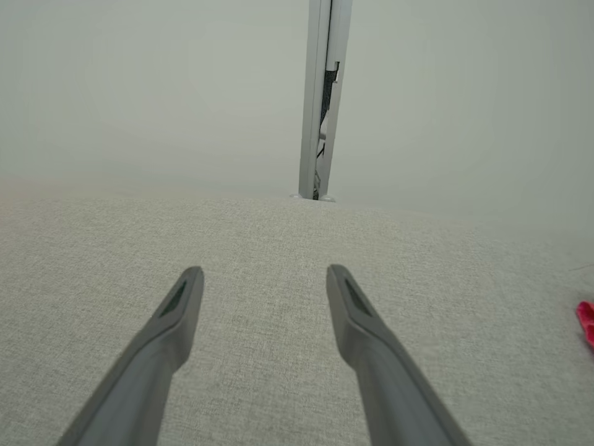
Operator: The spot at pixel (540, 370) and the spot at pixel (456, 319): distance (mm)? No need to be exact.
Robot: 54 mm.
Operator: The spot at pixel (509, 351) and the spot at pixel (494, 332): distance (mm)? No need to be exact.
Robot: 16 mm.
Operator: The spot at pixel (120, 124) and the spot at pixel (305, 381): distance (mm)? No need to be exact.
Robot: 715 mm.
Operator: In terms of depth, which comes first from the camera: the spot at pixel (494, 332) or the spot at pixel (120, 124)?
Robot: The spot at pixel (494, 332).
